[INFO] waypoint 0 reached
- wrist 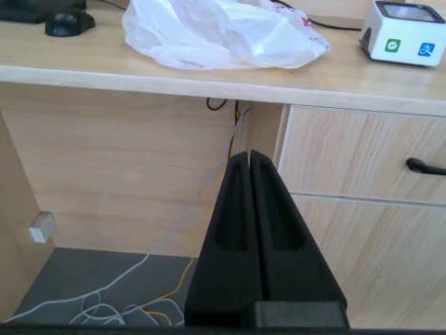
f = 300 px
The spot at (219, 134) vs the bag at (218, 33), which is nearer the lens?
Closer: the bag at (218, 33)
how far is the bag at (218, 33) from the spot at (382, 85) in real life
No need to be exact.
roughly 207mm
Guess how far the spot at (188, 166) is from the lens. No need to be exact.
The depth is 1029mm.
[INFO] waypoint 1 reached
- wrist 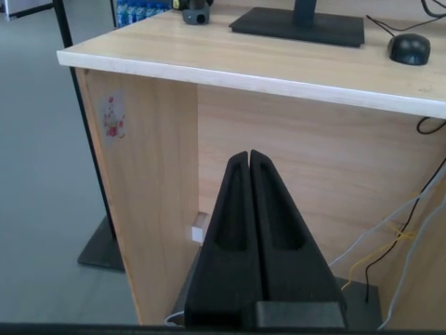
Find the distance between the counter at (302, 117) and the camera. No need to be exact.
Close to 886mm.
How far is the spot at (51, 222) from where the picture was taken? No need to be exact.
I'd estimate 1425mm.
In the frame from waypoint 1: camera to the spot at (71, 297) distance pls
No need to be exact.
Estimated at 1160mm.
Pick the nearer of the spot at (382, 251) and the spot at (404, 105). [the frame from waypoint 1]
That's the spot at (404, 105).
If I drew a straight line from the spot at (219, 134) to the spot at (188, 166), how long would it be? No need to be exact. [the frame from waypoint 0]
It comes to 168mm.
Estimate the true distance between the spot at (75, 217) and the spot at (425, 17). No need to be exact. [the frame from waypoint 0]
1273mm
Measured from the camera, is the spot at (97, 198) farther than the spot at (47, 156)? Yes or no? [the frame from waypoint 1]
no
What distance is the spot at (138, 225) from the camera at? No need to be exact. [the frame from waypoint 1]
The camera is 682mm from the spot at (138, 225).
